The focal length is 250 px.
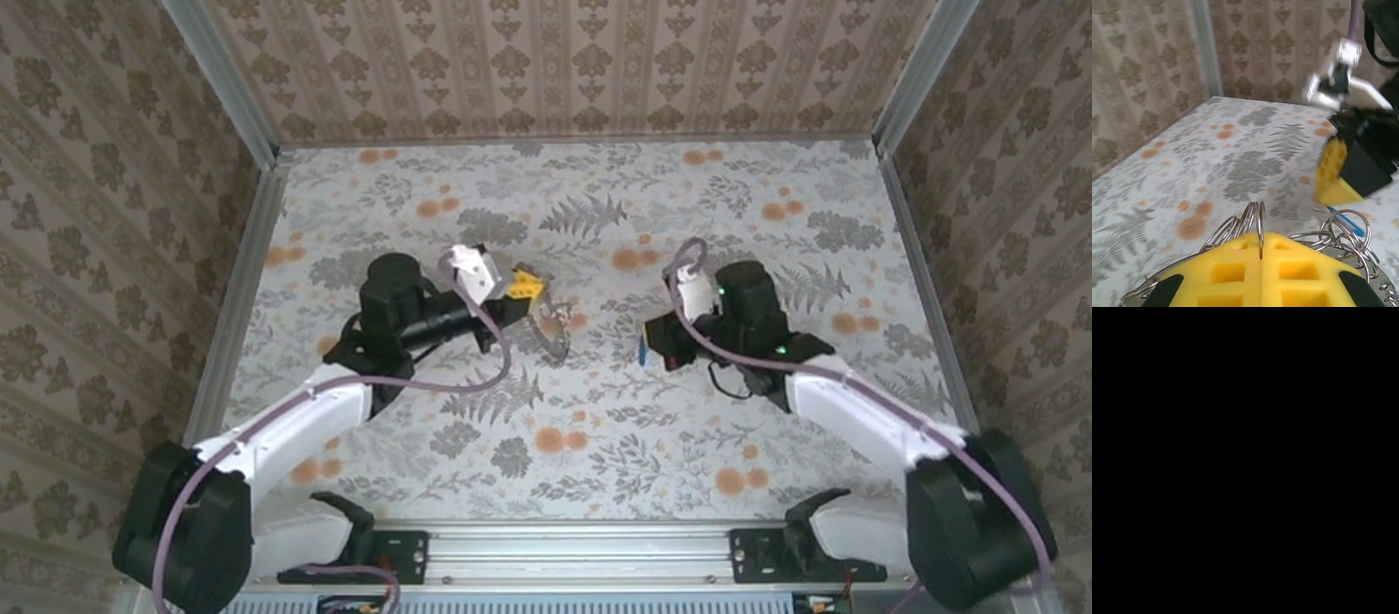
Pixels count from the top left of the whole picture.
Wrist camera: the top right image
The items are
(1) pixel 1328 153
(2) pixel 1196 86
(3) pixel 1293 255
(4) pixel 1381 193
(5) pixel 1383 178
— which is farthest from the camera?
(2) pixel 1196 86

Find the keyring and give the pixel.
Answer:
(1255, 218)

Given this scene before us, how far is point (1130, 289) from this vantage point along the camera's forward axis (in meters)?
0.33

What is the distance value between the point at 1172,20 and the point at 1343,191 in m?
0.68

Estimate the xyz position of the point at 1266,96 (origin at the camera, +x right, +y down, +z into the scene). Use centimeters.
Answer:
(7.1, -18.8, 81.9)

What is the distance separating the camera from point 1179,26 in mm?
718

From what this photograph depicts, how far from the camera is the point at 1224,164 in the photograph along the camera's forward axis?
1.718ft

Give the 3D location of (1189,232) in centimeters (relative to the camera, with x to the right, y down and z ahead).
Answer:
(-8.5, 12.3, 38.9)

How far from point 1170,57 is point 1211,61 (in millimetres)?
156

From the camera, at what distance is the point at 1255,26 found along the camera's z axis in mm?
709

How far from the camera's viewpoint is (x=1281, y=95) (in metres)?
0.79

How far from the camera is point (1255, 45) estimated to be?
741 millimetres

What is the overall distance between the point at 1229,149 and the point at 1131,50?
1.090 ft

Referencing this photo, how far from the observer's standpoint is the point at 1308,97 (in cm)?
21.4

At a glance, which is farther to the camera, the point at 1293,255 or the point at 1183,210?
the point at 1183,210

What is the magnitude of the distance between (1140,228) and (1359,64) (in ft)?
2.06

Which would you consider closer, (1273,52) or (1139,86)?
(1139,86)

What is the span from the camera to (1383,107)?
215 millimetres
